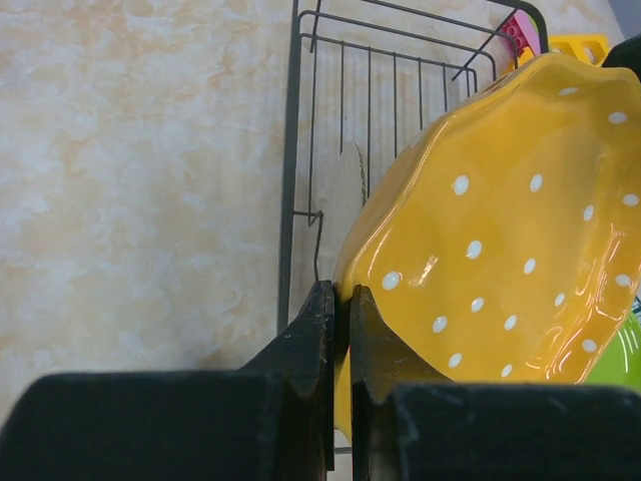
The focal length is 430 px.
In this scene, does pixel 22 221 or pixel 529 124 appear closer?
pixel 529 124

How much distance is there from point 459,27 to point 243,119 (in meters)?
0.307

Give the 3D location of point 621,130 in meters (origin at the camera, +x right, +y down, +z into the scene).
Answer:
(0.133, -0.048, 0.182)

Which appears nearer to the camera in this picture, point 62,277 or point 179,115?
point 62,277

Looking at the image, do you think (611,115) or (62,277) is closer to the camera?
(611,115)

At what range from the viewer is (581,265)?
8.46 inches

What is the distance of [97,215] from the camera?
391 mm

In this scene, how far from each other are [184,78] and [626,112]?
385 millimetres

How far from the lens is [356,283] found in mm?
136

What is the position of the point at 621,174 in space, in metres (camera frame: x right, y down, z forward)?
(0.144, -0.032, 0.199)

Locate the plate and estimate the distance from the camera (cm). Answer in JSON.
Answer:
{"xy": [512, 230], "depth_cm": 18.2}

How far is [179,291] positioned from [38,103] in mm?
210

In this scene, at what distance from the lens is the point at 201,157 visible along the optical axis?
0.424 m

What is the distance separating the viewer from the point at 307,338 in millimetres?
95

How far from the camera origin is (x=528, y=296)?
0.204 meters

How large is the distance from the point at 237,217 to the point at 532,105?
30.8cm

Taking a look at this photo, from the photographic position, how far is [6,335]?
1.175 ft

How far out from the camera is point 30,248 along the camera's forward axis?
14.74 inches
